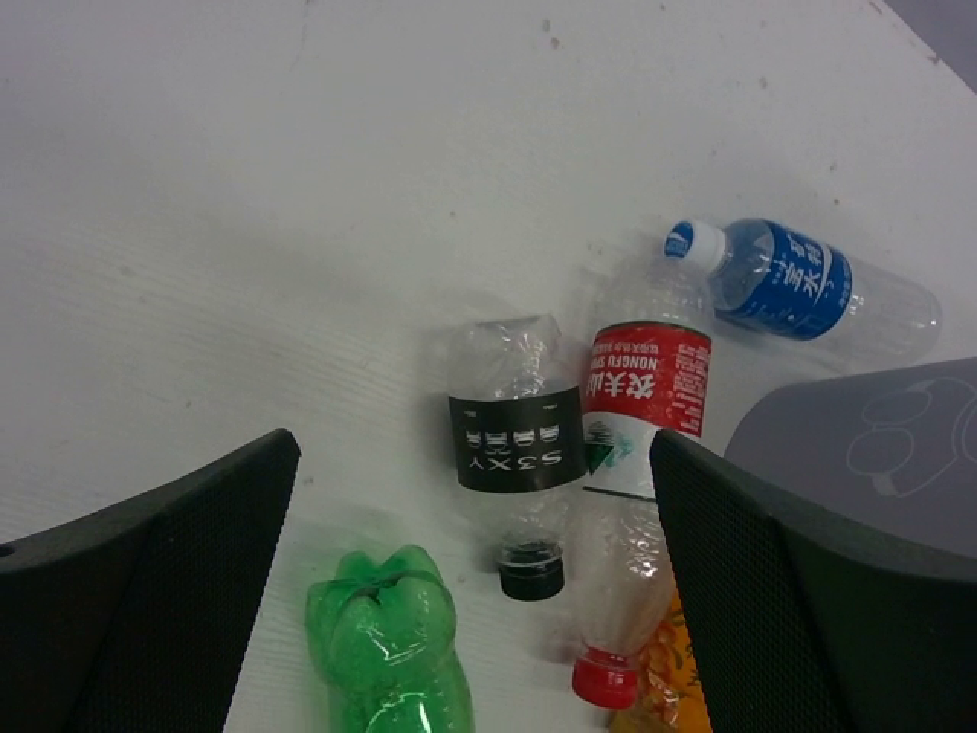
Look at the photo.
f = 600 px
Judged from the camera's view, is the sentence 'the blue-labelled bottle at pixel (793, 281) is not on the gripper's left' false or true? true
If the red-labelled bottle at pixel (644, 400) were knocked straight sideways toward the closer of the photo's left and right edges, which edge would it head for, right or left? right
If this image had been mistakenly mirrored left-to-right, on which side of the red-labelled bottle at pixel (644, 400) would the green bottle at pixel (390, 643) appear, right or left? right
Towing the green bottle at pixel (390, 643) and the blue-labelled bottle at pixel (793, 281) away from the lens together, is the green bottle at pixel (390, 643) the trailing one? yes
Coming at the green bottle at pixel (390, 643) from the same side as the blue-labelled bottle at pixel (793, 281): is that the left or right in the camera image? right
